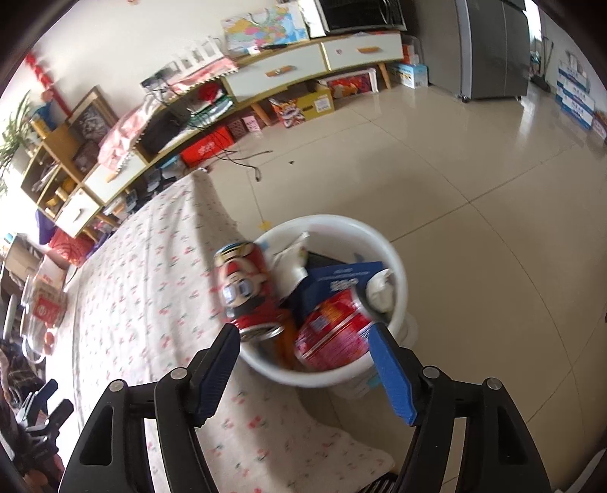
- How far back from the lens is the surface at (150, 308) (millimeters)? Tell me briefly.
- I'd say 262 millimetres.
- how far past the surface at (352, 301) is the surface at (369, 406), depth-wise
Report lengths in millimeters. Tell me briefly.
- Depth difference is 216 millimetres.
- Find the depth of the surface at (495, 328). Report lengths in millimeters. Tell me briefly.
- 395 millimetres, roughly.
